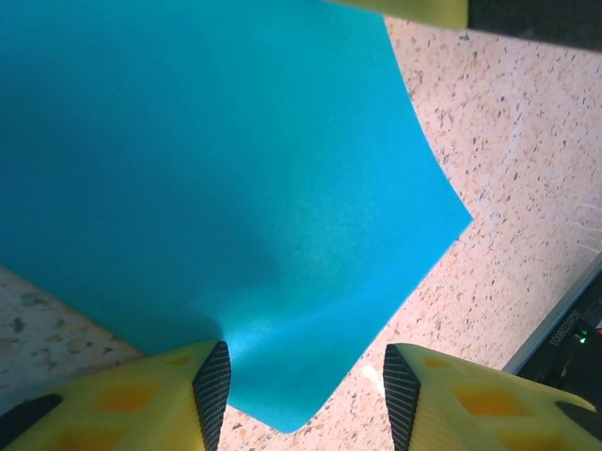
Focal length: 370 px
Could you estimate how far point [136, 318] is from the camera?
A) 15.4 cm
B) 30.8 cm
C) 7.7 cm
C) 7.7 cm
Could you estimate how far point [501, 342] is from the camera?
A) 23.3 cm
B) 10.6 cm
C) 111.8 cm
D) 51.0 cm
A) 23.3 cm
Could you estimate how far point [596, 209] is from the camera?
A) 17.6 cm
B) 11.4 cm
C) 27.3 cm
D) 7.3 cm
C) 27.3 cm
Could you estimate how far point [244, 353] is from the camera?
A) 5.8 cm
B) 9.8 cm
B) 9.8 cm
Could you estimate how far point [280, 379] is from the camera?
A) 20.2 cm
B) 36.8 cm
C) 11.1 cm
C) 11.1 cm
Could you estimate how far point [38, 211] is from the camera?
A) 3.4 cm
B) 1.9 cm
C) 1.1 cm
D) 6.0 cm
D) 6.0 cm
